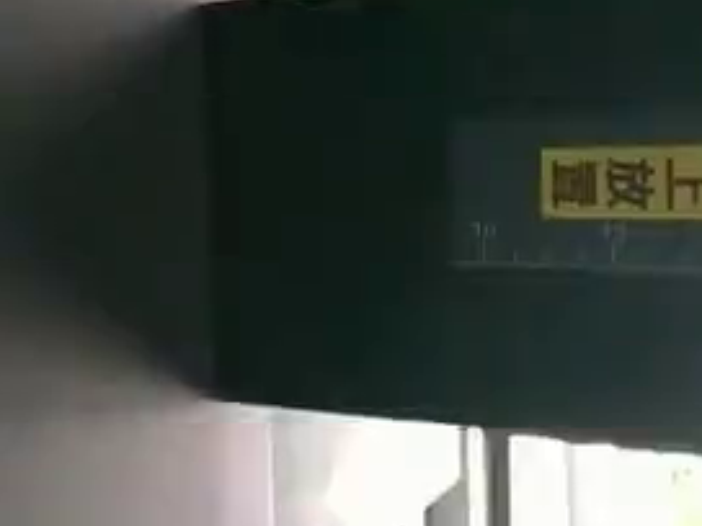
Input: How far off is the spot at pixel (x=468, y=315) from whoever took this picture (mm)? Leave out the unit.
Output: 325
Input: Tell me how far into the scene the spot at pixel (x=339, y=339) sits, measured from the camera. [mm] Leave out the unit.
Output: 343
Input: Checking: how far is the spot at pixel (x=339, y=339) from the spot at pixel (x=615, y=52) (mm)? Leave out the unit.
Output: 114
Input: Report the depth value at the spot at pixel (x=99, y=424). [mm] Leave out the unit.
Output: 315
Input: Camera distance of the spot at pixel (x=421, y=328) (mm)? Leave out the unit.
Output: 331
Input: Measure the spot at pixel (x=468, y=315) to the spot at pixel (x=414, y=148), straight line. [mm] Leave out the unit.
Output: 50
